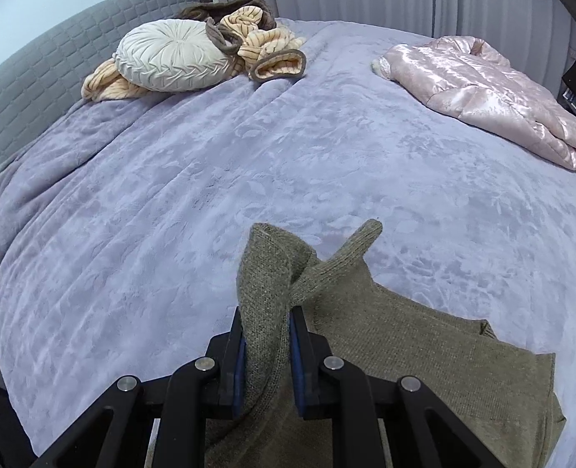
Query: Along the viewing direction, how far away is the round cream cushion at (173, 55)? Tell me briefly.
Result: 47 centimetres or so.
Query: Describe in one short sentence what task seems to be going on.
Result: A gripper seems to be picking up or folding a garment on a bed.
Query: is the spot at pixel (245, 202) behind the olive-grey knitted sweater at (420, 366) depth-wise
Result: Yep
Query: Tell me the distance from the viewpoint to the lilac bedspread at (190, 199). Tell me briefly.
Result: Roughly 31 centimetres from the viewpoint.
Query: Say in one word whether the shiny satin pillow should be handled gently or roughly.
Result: Gently
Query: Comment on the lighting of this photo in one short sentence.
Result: The scene is evenly lit with soft, fairly bright light.
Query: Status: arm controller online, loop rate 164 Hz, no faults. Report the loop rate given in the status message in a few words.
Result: 164 Hz
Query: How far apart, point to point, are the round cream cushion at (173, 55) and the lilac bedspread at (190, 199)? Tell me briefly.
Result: About 45 centimetres.
